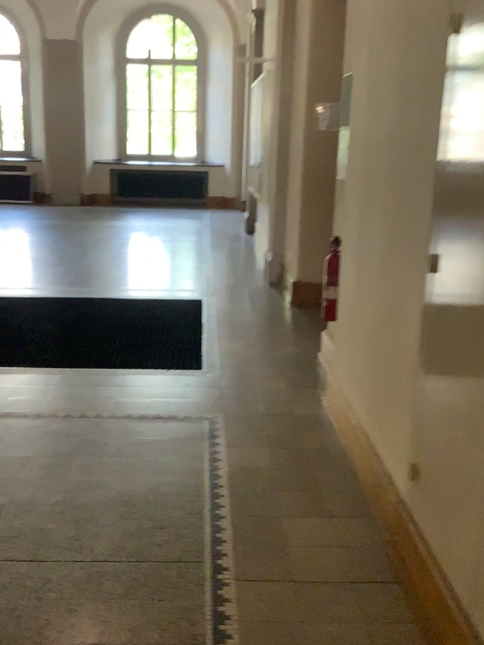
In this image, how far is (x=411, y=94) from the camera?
7.64 feet

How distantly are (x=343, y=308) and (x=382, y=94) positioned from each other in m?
0.99

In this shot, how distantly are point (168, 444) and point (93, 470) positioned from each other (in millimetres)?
428

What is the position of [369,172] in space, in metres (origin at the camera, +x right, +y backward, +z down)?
(0.53, -2.87, -0.62)

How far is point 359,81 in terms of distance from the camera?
2.88 metres

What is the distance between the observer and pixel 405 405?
2378mm

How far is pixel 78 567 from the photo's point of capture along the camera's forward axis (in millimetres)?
2391

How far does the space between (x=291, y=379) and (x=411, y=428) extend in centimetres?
202

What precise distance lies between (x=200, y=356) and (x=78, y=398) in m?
1.03

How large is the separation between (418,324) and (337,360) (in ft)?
4.02

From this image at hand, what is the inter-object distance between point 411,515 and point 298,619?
501 mm

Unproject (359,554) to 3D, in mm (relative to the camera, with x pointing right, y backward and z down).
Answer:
(422, -2557, 832)

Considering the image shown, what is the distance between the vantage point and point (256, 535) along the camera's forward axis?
2643 mm

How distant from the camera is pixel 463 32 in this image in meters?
1.83

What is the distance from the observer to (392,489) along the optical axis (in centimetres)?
256

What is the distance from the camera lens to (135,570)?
239 centimetres

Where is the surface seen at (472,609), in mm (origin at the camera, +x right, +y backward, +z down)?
(564, -1758, 701)

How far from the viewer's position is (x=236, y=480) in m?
3.06
